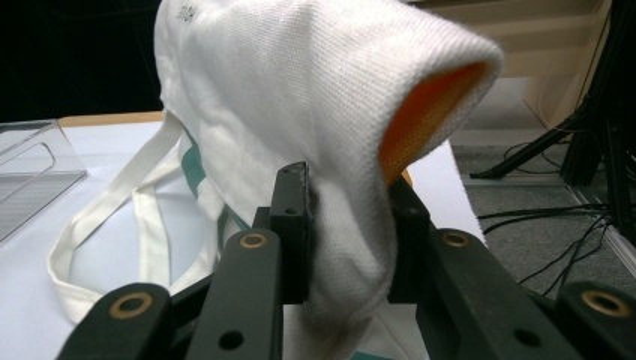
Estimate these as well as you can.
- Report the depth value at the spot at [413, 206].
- about 8cm
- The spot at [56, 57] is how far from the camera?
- about 133cm
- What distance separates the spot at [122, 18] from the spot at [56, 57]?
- about 33cm
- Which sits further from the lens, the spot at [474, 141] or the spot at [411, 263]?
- the spot at [474, 141]
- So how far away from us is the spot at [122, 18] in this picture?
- about 130cm
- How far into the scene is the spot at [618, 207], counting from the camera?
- about 108cm
